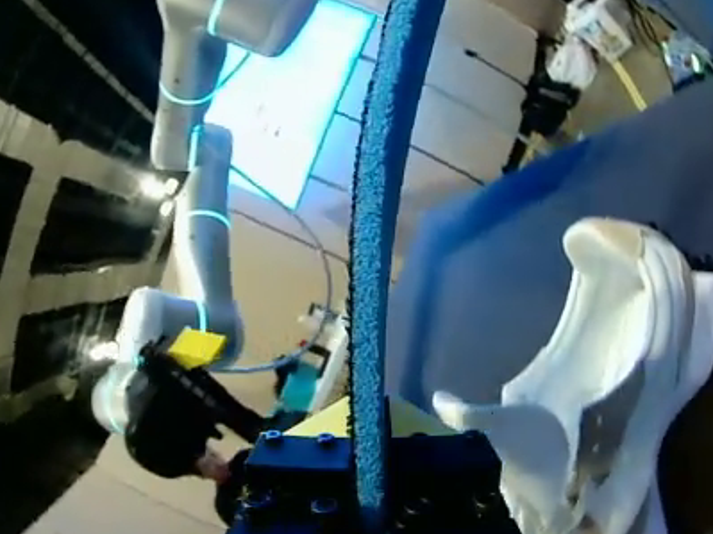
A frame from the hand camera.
Operator: For this image, determine the depth of point (142, 272). Round it.
Robot: approximately 5.6 metres
Operator: How far is point (277, 211) from me, looking through this camera? Round it.
Robot: approximately 2.3 metres
Operator: What's the depth to point (445, 240)? Round it.
Robot: approximately 0.8 metres
